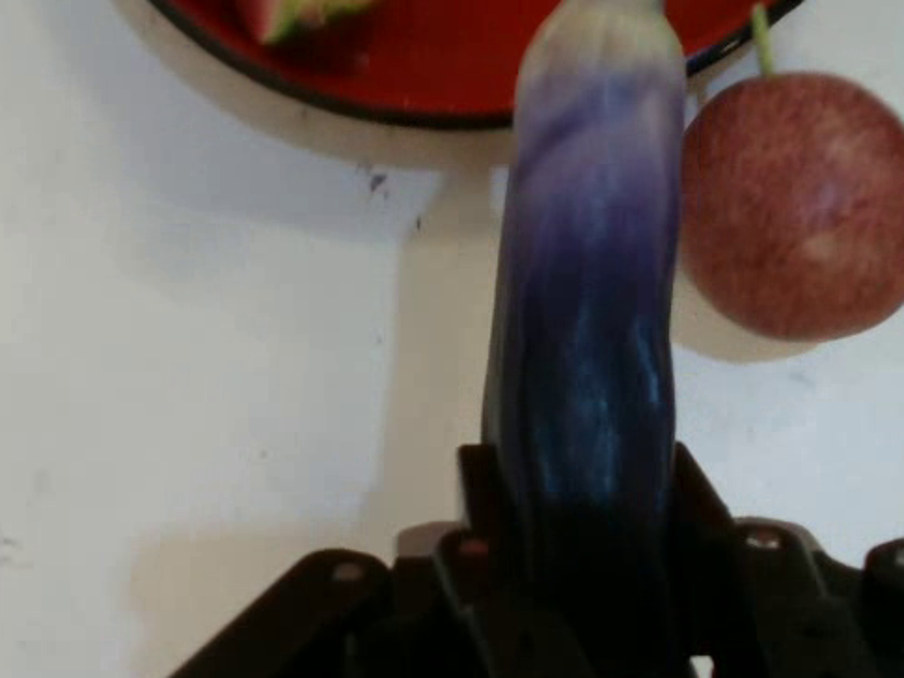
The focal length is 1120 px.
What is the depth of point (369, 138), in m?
0.334
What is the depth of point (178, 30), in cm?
31.5
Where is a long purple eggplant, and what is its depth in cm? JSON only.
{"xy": [578, 386], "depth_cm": 15.2}
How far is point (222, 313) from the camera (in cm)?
33.1
